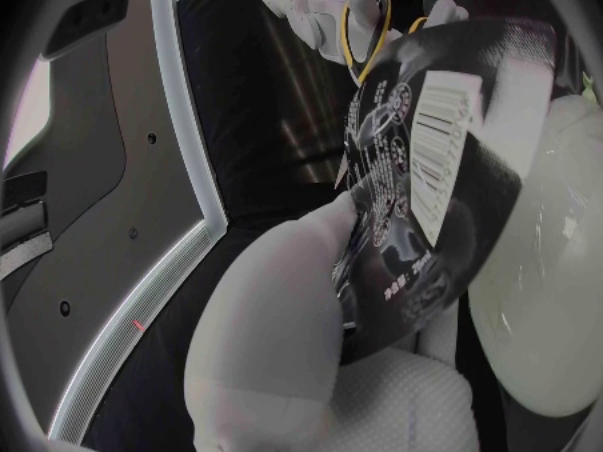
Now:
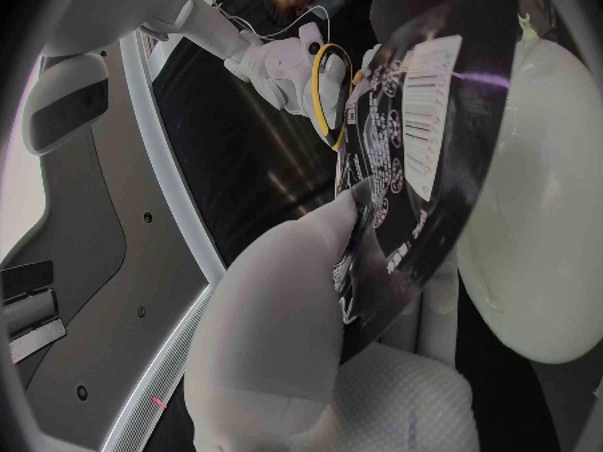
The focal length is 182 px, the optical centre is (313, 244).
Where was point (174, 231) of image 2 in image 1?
[176, 157]
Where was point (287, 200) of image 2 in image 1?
[296, 155]
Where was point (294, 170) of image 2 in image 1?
[308, 126]
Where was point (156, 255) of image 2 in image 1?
[155, 179]
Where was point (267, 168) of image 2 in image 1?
[281, 116]
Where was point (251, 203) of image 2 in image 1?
[259, 147]
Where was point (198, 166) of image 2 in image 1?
[211, 96]
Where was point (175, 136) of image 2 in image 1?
[192, 61]
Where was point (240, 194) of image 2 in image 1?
[250, 135]
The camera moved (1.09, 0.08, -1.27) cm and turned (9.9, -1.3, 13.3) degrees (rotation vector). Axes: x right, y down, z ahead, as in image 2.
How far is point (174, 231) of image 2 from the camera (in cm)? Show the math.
Same point in image 1: (176, 157)
Lens distortion: too large to triangulate
Depth by eye ≈ 131.8 cm
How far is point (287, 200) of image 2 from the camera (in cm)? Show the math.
Same point in image 1: (296, 155)
Lens distortion: too large to triangulate
Depth by eye ≈ 143.6 cm
